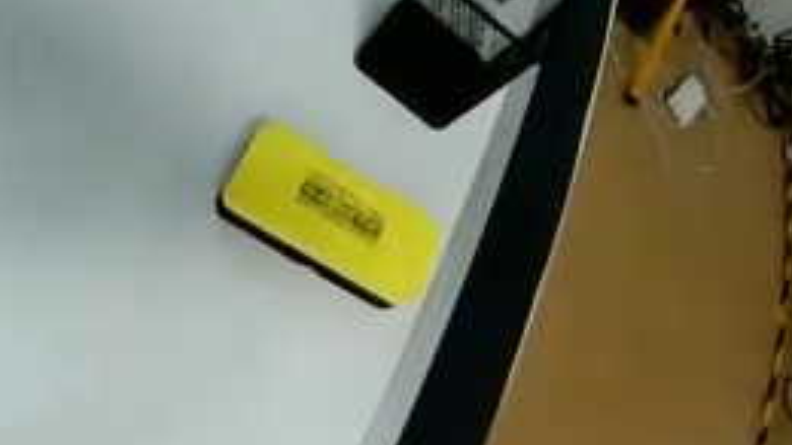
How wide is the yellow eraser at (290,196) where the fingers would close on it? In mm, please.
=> About 53 millimetres, judging by the image.
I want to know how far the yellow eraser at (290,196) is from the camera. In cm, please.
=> Estimated at 31 centimetres.
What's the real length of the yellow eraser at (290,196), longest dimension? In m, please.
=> I'd guess 0.11 metres.
